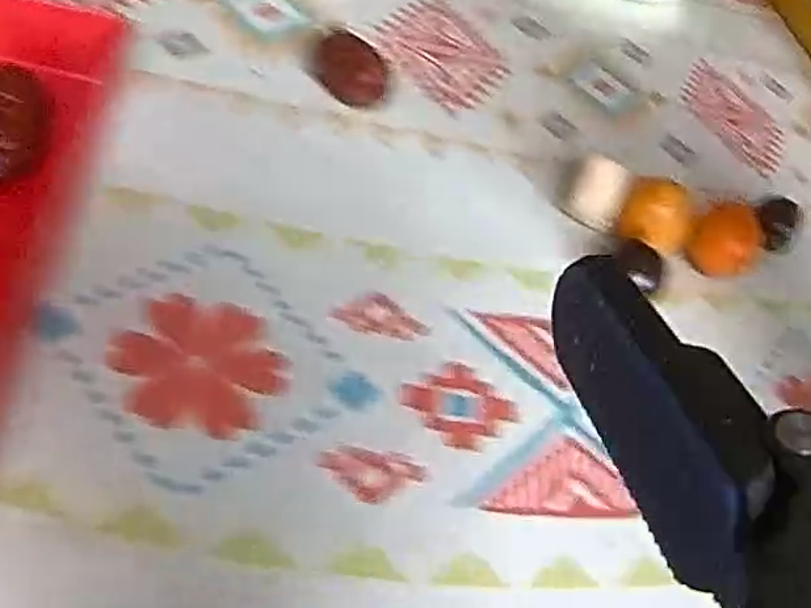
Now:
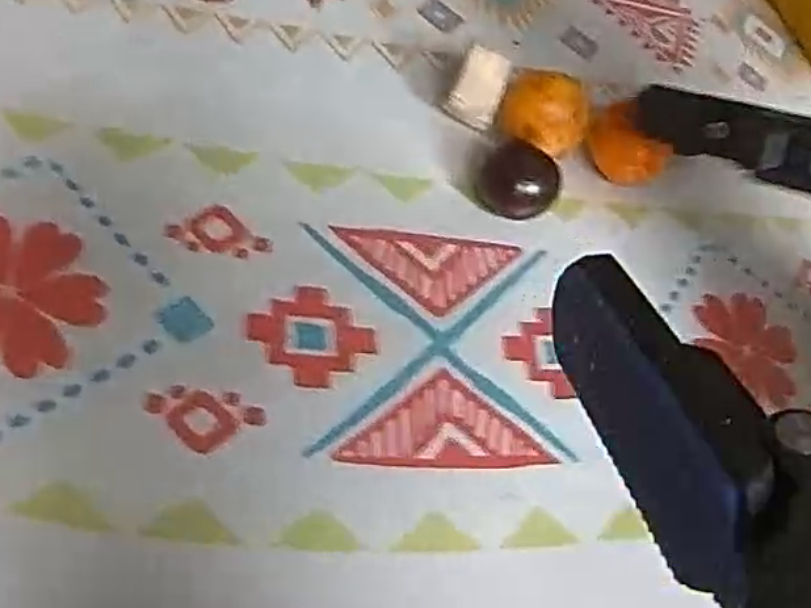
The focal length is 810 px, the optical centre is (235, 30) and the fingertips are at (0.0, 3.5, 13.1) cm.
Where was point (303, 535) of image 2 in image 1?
[456, 573]
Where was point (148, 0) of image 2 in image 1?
[306, 106]
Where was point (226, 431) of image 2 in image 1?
[391, 485]
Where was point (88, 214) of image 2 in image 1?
[265, 297]
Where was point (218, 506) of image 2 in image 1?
[385, 548]
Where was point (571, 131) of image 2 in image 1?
[675, 231]
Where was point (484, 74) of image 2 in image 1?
[601, 180]
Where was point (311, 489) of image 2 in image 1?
[463, 534]
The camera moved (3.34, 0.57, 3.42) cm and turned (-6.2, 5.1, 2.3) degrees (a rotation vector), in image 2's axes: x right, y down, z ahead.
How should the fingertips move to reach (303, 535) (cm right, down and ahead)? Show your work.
Match in image 1: (456, 573)
Lens distortion: too large to triangulate
Depth ≈ 16.7 cm
Right of the camera ≈ 1.6 cm
Down from the camera ≈ 12.1 cm
Offset = (right, down, depth) − fingertips = (1.6, 12.1, 16.7) − (0.0, 3.5, 13.1) = (1.6, 8.6, 3.6) cm
Between the fingers? no
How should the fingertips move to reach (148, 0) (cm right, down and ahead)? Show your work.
Match in image 1: (306, 106)
Lens distortion: small
Corrected for the turn = (306, 106) rotated by (6.2, -5.1, -2.3) degrees = (235, 17)
Parallax in x = 235 − 148 = 87 px
Pixels from centre = 235 − 235 = 0 px
Depth = (focal length × move right − pixels from centre × move ahead) / parallax = (810 × 3.34 − 0 × 3.42) / 87 = (2705.4 − 0) / 87 = 2705.4 / 87 = 31.1 cm
Right of the camera = (x − centre x) × depth / focal length = (148 − 235) × 31.1 / 810 = -3.3 cm
Down from the camera = (y − centre y) × depth / focal length = (0 − 30) × 31.1 / 810 = -1.2 cm
Offset = (right, down, depth) − fingertips = (-3.3, -1.2, 31.1) − (0.0, 3.5, 13.1) = (-3.3, -4.7, 18.0) cm
Between the fingers? no
